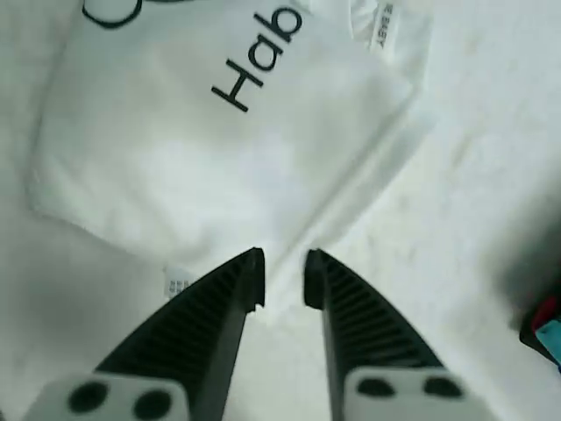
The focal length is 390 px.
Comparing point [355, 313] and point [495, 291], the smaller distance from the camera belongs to point [355, 313].
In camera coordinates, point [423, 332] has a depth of 0.237 m.
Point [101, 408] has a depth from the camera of 0.069 m.
